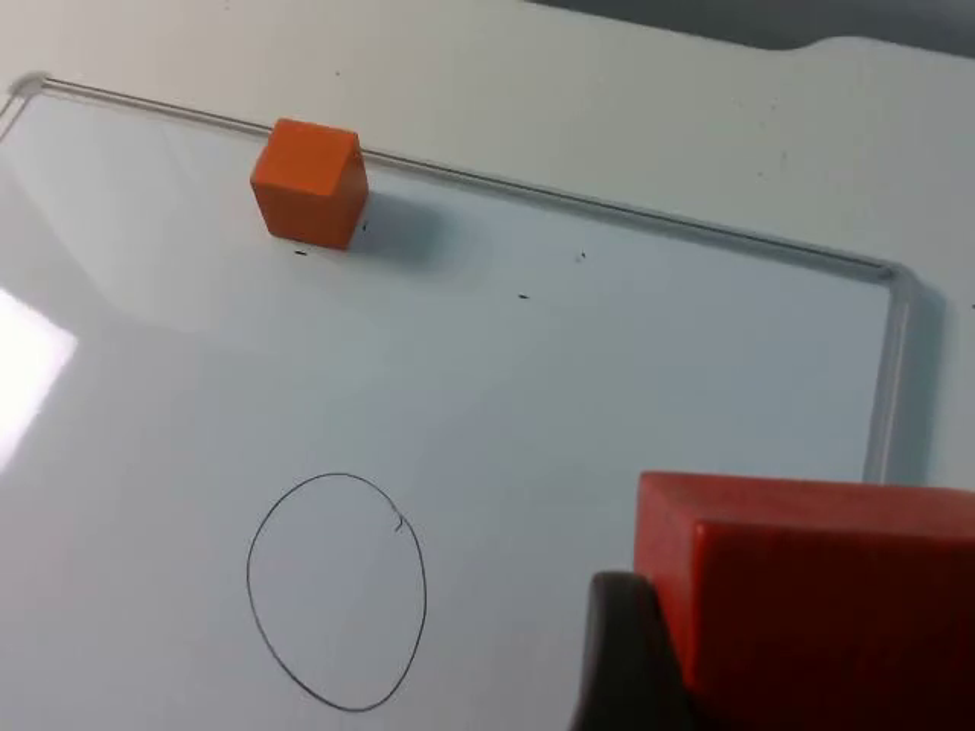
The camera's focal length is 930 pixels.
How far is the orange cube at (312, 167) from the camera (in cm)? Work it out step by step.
Physical size: about 6.8 cm
Edge pixels: (298, 240), (321, 126)
Apparent size = sqrt((321 - 298)^2 + (240 - 126)^2) = 116 px
Depth = focal length * physical size / apparent size = 930 * 6.8 / 116 = 54.5 cm
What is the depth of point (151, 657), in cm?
45.8
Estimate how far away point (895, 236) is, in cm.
55.5
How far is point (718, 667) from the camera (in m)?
0.089
